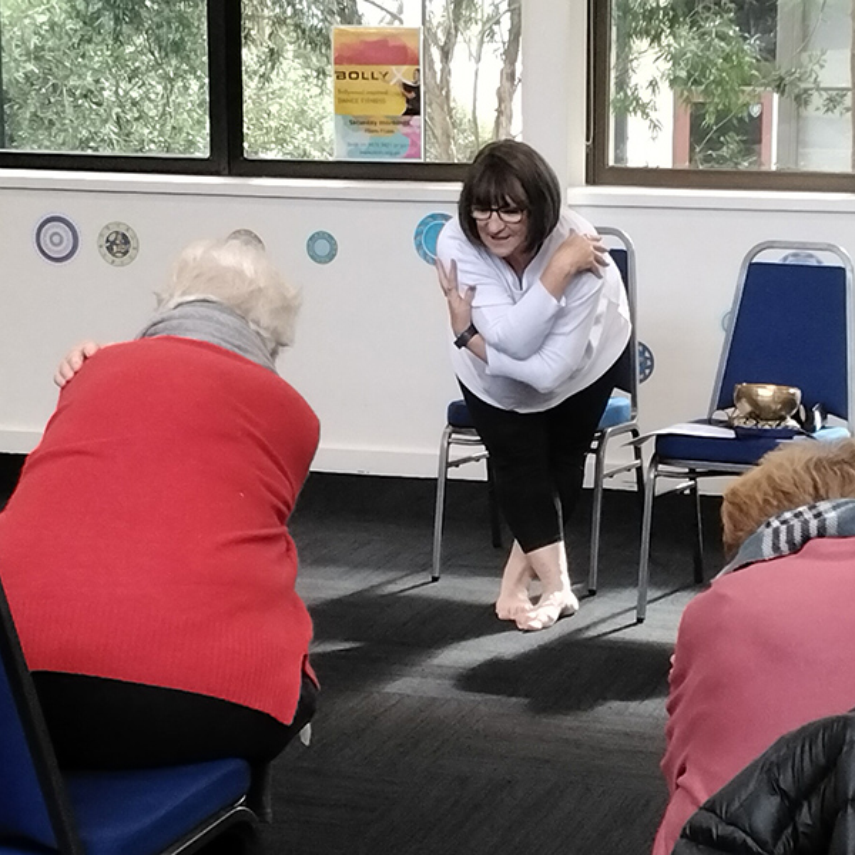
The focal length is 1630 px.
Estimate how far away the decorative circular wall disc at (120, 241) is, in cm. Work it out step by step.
Endpoints: (118, 222), (118, 267)
Physical size ≈ 13.9 cm
Size in pixels = 267 − 222 = 45 px
Distance = focal length × physical size ÷ size in pixels = 1630 × 13.9 ÷ 45 = 503.5 cm
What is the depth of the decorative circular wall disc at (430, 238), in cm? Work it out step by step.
Endpoints: (443, 212), (423, 261)
Physical size ≈ 15.4 cm
Size in pixels = √((443 − 423)² + (261 − 212)²) = 53 px
Distance = focal length × physical size ÷ size in pixels = 1630 × 15.4 ÷ 53 = 473.6 cm
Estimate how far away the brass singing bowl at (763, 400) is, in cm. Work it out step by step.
Endpoints: (733, 399), (800, 405)
Physical size ≈ 15.6 cm
Size in pixels = √((800 − 733)² + (405 − 399)²) = 67 px
Distance = focal length × physical size ÷ size in pixels = 1630 × 15.6 ÷ 67 = 379.5 cm
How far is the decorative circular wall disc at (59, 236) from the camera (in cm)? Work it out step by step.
Endpoints: (56, 214), (56, 263)
Physical size ≈ 15.4 cm
Size in pixels = 263 − 214 = 49 px
Distance = focal length × physical size ÷ size in pixels = 1630 × 15.4 ÷ 49 = 512.3 cm
